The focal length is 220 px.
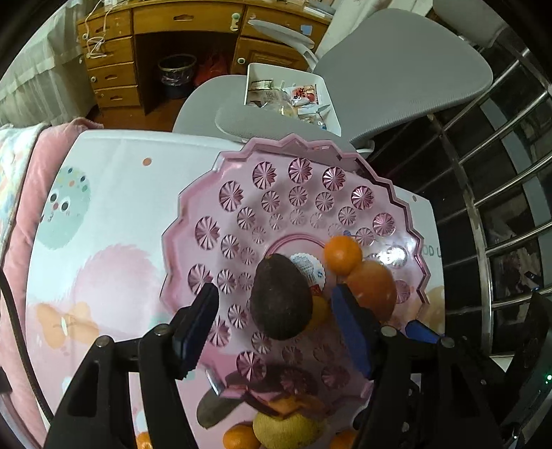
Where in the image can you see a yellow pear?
[288, 431]

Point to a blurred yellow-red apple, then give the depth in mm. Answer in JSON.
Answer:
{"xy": [372, 289], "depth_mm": 177}

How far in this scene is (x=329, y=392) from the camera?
0.15 metres

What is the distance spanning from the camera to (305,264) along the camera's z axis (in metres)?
0.24

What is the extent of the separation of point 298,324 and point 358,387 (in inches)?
3.51

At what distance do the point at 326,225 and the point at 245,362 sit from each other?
17.8 cm

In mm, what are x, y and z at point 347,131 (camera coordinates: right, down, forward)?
(158, -206, 434)

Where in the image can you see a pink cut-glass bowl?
(302, 190)

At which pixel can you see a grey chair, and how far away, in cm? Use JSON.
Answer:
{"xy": [397, 73], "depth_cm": 32.0}

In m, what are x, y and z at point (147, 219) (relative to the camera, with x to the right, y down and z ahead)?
(-0.142, -0.007, 0.213)

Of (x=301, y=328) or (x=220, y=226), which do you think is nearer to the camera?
(x=301, y=328)

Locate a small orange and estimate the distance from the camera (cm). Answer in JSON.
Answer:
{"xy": [342, 254], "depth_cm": 21.8}

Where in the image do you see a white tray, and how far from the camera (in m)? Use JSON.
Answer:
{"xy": [288, 91], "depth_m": 0.611}

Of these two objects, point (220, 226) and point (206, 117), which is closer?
point (220, 226)

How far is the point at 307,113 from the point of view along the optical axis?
54.6 centimetres

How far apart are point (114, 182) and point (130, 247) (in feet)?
0.29

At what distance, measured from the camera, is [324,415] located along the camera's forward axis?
4.96 inches

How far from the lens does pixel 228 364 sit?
0.14 metres

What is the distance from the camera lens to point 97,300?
16.4cm

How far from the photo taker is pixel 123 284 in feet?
0.59

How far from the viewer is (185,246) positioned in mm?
160

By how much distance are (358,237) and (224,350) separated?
0.20 metres

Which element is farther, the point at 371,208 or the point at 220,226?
the point at 371,208
